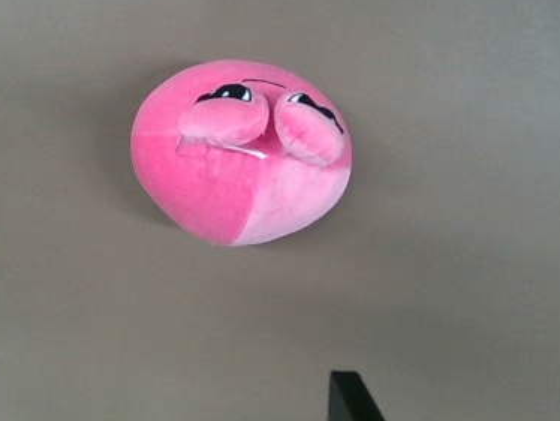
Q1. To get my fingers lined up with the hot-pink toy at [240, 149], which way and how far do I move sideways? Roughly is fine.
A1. It comes to 40 mm right.

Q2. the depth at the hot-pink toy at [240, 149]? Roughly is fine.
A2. About 418 mm from the camera.

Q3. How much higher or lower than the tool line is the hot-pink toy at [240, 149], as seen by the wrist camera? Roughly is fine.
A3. A correction of 48 mm up.

